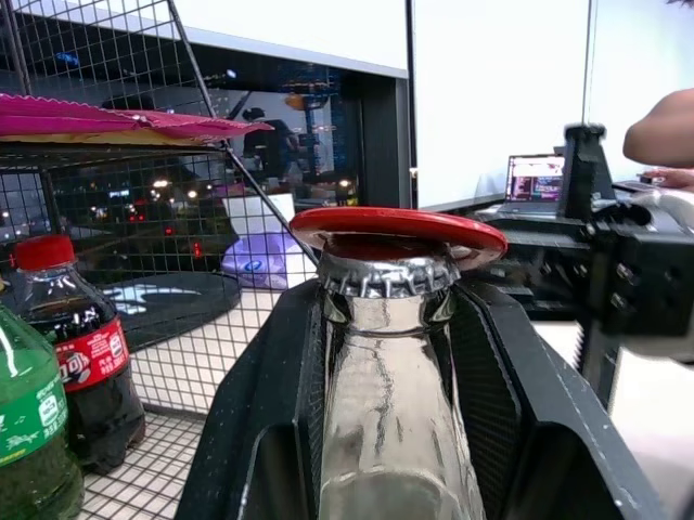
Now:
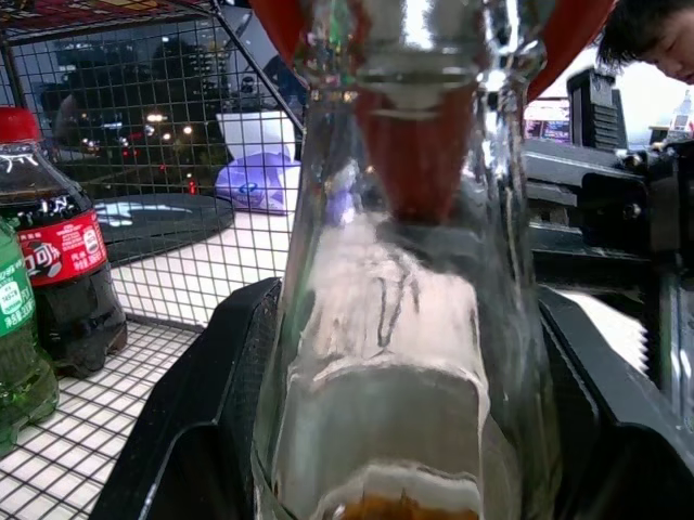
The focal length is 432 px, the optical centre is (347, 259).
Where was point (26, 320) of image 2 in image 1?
[61, 428]
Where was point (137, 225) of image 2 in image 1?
[151, 311]
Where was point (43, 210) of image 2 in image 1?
[75, 322]
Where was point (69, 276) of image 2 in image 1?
[97, 380]
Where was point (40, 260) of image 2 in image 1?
[72, 368]
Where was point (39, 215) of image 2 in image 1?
[72, 326]
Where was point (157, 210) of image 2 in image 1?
[170, 294]
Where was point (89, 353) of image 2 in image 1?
[111, 449]
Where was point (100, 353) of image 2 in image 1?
[121, 449]
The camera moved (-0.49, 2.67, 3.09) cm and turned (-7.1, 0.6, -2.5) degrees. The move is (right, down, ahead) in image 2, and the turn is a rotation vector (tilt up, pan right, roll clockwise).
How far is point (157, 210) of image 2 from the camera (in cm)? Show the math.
Match in image 1: (170, 294)
Lens distortion: small
Corrected for the turn = (170, 294) rotated by (7.1, -0.6, 2.5) degrees = (165, 233)
Shift in y = 233 − 210 = 23 px
Pixels from centre = 233 − 259 = -26 px
Depth = (focal length × move down − pixels from centre × move ahead) / shift = (432 × 2.67 − (-26) × 3.09) / 23 = (1153.44 − (-80.34)) / 23 = 1233.78 / 23 = 53.6 cm
